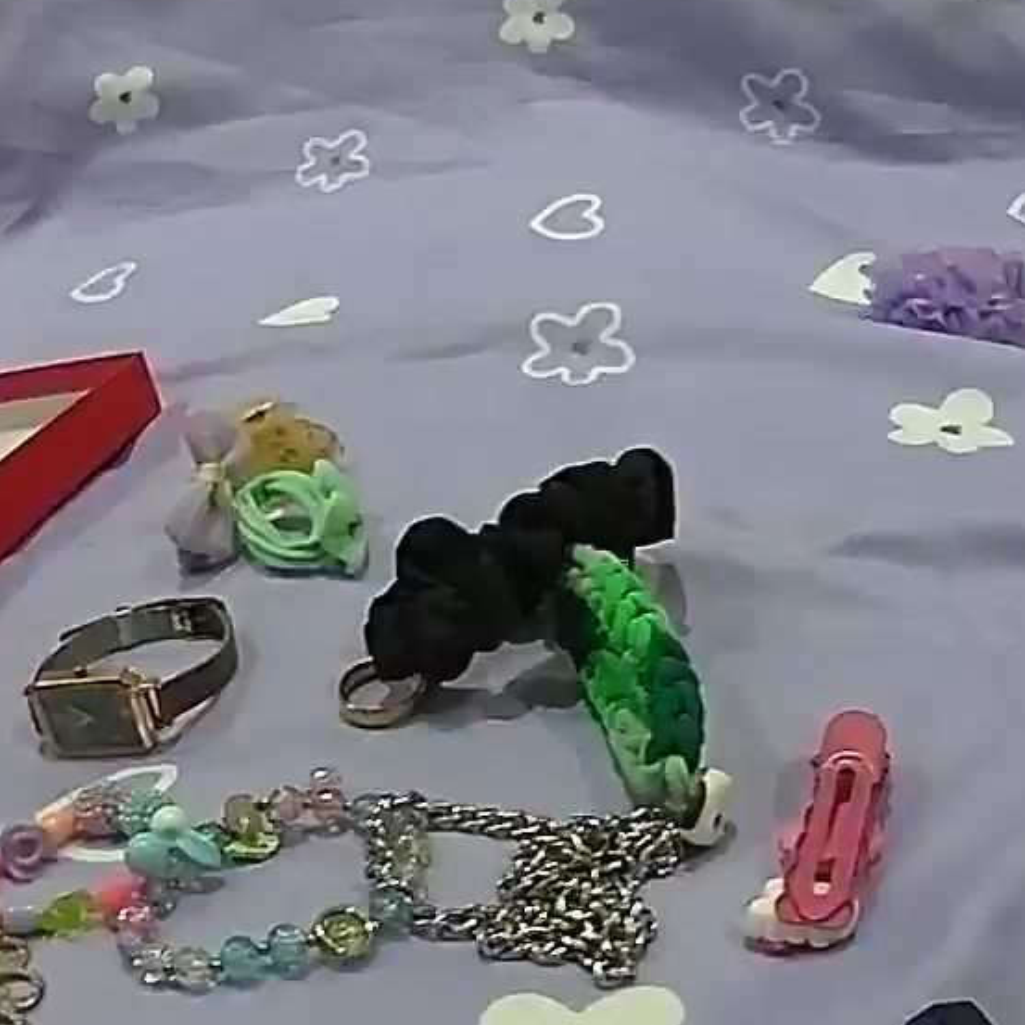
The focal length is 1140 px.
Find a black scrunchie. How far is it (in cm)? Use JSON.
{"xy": [466, 592], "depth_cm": 27.5}
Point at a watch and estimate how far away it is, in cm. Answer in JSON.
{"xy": [84, 708], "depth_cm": 29.4}
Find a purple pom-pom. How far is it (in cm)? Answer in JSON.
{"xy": [959, 291], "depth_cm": 37.1}
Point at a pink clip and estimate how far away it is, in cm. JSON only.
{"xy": [836, 844], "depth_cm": 21.0}
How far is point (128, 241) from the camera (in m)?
0.597
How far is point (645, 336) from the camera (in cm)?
41.5
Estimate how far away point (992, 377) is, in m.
0.350
